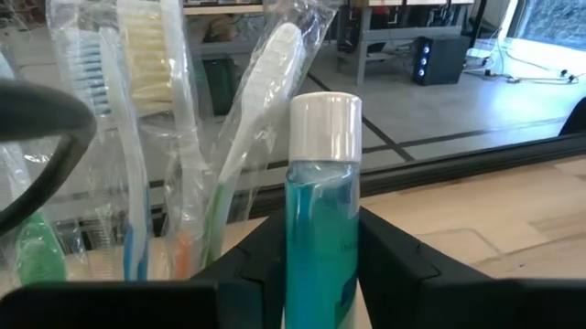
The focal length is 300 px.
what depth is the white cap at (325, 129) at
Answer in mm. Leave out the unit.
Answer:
81
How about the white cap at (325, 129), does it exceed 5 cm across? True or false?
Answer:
false
